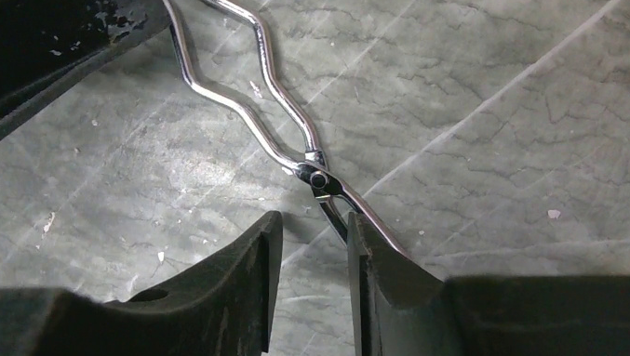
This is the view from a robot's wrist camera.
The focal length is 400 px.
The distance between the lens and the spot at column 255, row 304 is 10 centimetres.
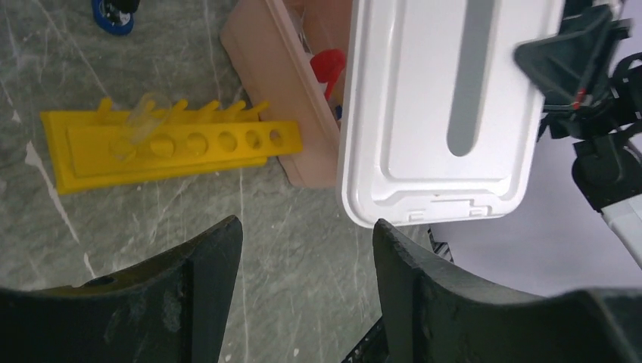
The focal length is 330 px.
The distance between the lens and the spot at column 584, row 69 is 30 centimetres.
